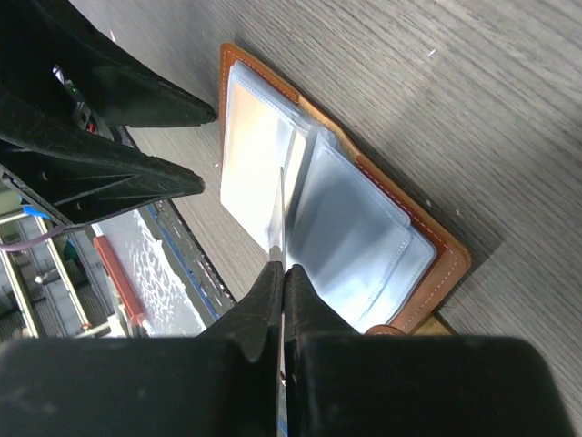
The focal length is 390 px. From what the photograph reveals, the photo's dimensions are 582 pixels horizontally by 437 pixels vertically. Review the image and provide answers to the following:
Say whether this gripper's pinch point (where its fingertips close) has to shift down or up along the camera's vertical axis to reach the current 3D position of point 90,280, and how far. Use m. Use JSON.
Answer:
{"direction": "down", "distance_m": 0.596}

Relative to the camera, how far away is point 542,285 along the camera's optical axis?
0.395ft

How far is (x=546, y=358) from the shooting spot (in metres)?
0.128

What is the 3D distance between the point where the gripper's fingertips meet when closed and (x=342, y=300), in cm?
4.9

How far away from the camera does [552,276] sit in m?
0.117

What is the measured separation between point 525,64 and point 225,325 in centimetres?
10.1

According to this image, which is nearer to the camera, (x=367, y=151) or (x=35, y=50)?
(x=367, y=151)

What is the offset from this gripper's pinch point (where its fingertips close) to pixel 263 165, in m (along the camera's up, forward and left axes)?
(0.047, 0.052, 0.011)

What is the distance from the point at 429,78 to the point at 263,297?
8.7 cm

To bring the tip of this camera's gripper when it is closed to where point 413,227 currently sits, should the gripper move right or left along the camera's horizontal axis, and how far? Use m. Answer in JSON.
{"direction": "right", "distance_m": 0.046}

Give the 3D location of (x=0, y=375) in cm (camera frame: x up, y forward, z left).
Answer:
(-1.3, 3.1, 2.4)

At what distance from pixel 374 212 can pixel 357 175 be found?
1.6 cm

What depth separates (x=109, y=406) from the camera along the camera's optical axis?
3.0cm

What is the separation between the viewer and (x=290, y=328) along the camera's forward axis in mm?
84

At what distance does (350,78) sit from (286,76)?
41 mm

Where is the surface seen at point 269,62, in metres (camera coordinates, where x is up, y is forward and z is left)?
(0.075, 0.190, 0.010)

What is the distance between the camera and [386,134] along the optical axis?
0.487 feet

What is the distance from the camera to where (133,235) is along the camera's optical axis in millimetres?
593

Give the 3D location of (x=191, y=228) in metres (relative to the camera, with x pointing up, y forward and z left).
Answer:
(-0.010, 0.374, 0.095)

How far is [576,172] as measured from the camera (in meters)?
0.103

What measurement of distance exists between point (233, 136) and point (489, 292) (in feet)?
0.474

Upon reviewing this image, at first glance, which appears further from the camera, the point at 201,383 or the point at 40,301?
the point at 40,301

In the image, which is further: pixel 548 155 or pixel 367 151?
pixel 367 151

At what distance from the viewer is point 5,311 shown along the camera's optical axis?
138.16 inches

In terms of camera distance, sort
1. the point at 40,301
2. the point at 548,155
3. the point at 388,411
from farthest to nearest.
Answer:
the point at 40,301 → the point at 548,155 → the point at 388,411

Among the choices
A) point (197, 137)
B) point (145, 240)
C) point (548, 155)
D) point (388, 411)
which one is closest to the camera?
point (388, 411)

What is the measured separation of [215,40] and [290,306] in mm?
179
